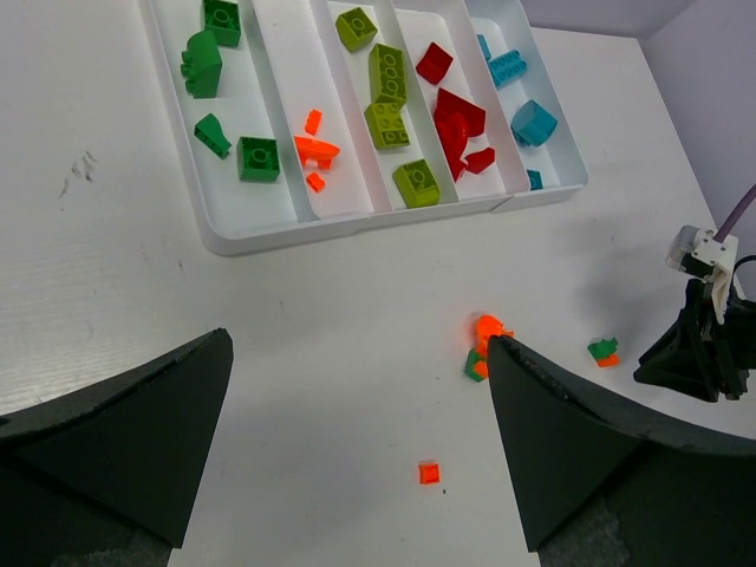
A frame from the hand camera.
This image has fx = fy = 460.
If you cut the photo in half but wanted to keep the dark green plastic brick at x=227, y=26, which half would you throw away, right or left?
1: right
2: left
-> 1: right
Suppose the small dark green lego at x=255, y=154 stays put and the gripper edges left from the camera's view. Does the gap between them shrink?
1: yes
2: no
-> 1: yes
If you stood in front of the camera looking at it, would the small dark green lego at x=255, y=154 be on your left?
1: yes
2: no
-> 2: no
